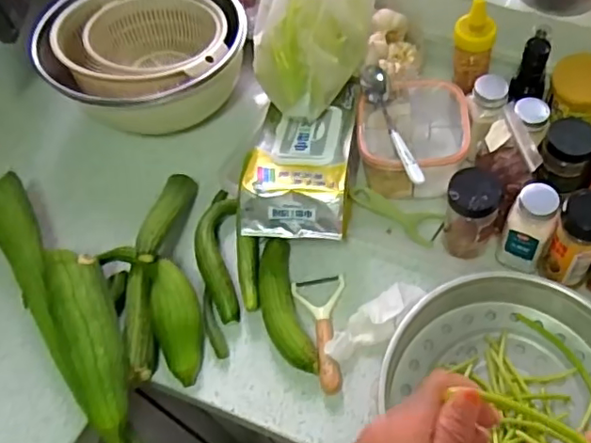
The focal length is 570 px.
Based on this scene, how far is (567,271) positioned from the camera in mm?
586

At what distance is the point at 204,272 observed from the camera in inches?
26.68

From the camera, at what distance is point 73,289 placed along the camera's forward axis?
63.9 centimetres

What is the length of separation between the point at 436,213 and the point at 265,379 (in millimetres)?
282

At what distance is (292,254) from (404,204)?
153mm

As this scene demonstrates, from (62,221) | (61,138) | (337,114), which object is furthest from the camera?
(61,138)

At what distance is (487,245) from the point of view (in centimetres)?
66.4

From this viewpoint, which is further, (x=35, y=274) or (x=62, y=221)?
(x=62, y=221)

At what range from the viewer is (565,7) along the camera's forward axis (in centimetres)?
73.5

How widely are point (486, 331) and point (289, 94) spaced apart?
1.136 ft

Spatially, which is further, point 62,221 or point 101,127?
point 101,127

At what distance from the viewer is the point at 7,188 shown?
746mm

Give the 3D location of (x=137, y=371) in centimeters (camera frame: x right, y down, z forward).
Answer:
(-15.6, 15.5, 63.5)

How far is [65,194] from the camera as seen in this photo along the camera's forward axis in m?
0.810

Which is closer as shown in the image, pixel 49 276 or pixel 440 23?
pixel 49 276

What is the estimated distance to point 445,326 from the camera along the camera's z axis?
2.046 feet

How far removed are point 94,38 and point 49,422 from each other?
45.9 cm

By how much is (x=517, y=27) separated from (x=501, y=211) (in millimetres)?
305

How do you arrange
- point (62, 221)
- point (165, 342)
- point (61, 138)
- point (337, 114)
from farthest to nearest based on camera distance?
point (61, 138), point (62, 221), point (337, 114), point (165, 342)

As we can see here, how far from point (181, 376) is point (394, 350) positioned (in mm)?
225

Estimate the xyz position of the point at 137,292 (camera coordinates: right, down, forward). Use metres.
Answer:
(-0.167, 0.078, 0.677)

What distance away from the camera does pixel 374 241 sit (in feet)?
2.304

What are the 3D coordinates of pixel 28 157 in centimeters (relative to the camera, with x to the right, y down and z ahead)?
(-34.8, -8.7, 85.2)
